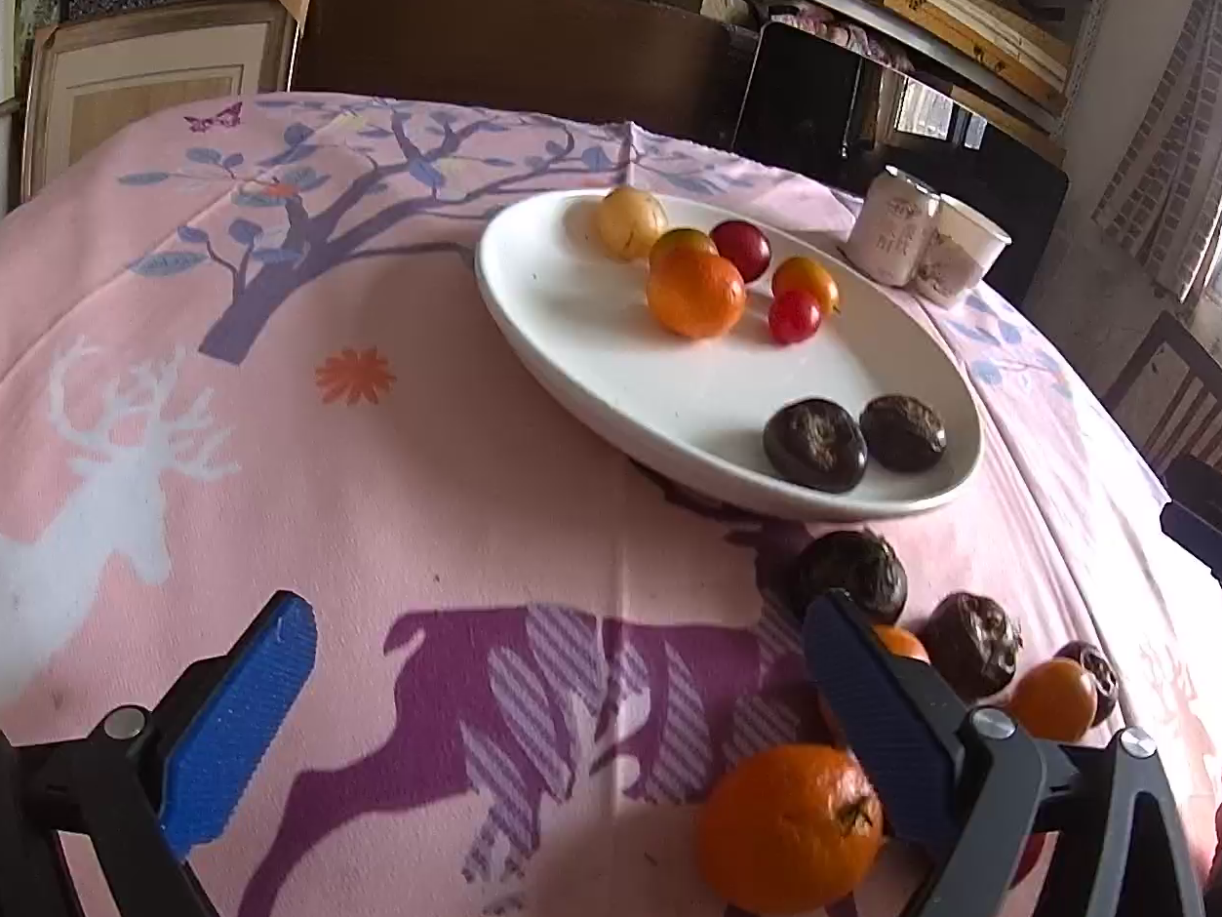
**Give me the width of the small orange at (692, 289), please.
[A] 0.02 m
[B] 0.09 m
[C] 0.05 m
[D] 0.17 m**
[C]

**What depth would a depth sensor at the camera report for the small round red tomato-like fruit at (741, 245)?
[A] 0.32 m
[B] 0.07 m
[C] 0.03 m
[D] 0.15 m**
[A]

